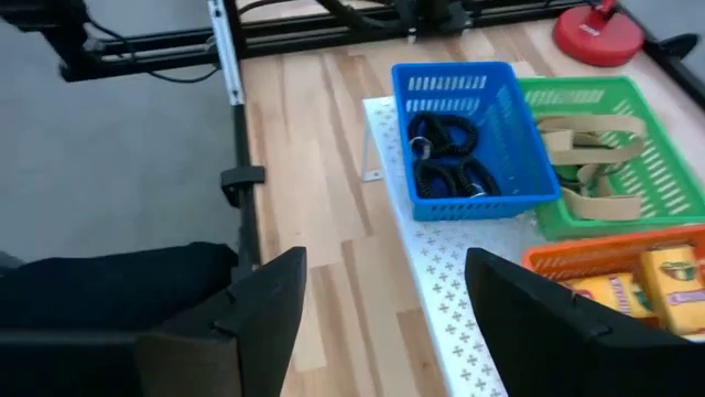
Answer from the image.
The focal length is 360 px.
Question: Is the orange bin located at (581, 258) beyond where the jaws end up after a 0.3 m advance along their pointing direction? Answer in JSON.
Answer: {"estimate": false}

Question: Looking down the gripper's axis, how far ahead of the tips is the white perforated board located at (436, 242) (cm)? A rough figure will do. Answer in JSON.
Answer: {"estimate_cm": 18}

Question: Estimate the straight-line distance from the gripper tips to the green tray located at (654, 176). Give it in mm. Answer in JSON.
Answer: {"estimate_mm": 306}

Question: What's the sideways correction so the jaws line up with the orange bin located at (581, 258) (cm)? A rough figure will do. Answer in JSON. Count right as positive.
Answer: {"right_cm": 15}

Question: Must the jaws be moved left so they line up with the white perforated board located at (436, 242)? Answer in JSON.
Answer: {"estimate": false}

